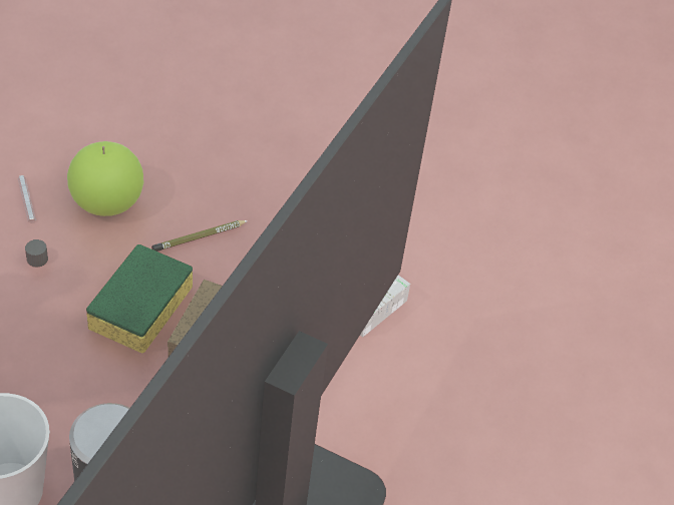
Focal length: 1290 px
1. The pencil at pixel 198,235 is how far from the camera?
1.4 meters.
2. How much larger is the depth of the spot at pixel 606,69 than that of the cup at pixel 0,449?
0.5 meters.
3. How far does the spot at pixel 617,91 lie from the point of view of this shot?
1.6 meters.
4. Tell me the distance from the viewpoint to the cap at pixel 36,253.
1.4 meters.
5. Which one is less deep in the scene, the spot at pixel 334,499 or the spot at pixel 236,191?
The spot at pixel 334,499.
6. Give the depth of the spot at pixel 184,277 relative to the camera.
1.3 meters.
7. How far is the spot at pixel 560,38 from where the picture was taken?
1.7 meters.
8. Does the spot at pixel 108,301 sit beyond the 2 meters mark from the camera?
No.
